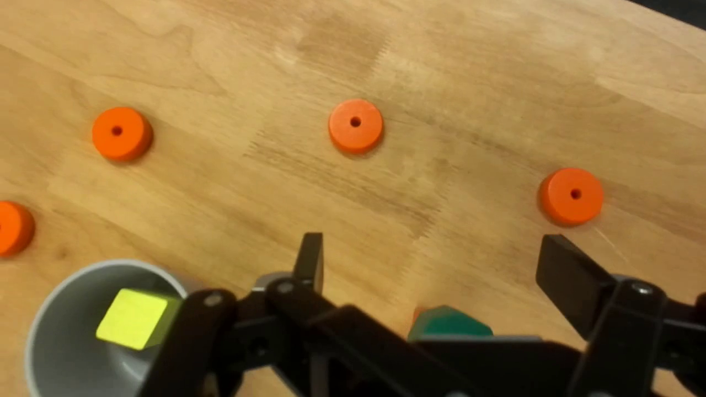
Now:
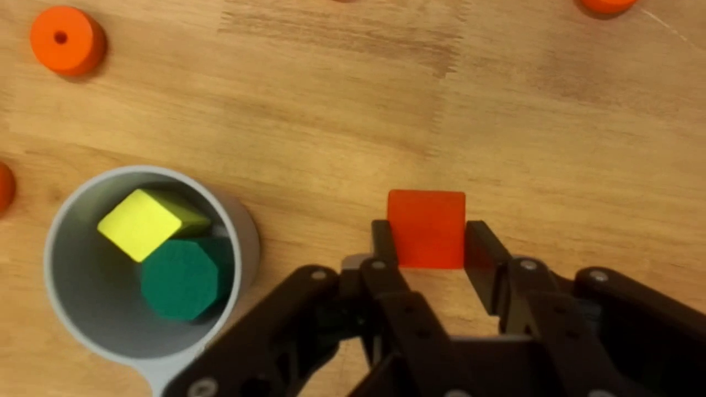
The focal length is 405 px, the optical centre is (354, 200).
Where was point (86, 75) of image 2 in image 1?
[126, 162]
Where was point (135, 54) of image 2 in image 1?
[171, 156]
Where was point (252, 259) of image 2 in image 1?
hidden
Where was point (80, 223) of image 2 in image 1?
[73, 300]
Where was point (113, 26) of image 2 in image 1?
[162, 130]
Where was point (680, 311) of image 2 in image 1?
on the gripper
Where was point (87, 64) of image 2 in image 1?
[130, 155]
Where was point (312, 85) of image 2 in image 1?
[306, 217]
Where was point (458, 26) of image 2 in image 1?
[438, 201]
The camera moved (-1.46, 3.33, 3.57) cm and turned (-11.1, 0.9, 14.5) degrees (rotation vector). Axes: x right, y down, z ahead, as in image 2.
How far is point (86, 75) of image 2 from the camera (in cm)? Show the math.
Match in image 1: (126, 162)
Lens distortion: small
With the camera's turn undone = (126, 162) rotated by (11.1, -0.9, -14.5) degrees = (100, 143)
Shift in y = 143 - 75 = 68 px
Pixels from centre = 143 - 200 = -57 px
Depth = (focal length * move down - pixels from centre * move ahead) / shift = (405 * 3.33 - (-57) * 3.57) / 68 = (1348.65 - (-203.49)) / 68 = 1552.14 / 68 = 22.8 cm
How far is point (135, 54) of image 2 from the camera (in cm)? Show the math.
Match in image 1: (171, 156)
Lens distortion: small
With the camera's turn undone = (171, 156) rotated by (11.1, -0.9, -14.5) degrees = (142, 125)
Shift in y = 125 - 54 = 71 px
Pixels from centre = 125 - 200 = -75 px
Depth = (focal length * move down - pixels from centre * move ahead) / shift = (405 * 3.33 - (-75) * 3.57) / 71 = (1348.65 - (-267.75)) / 71 = 1616.4 / 71 = 22.8 cm
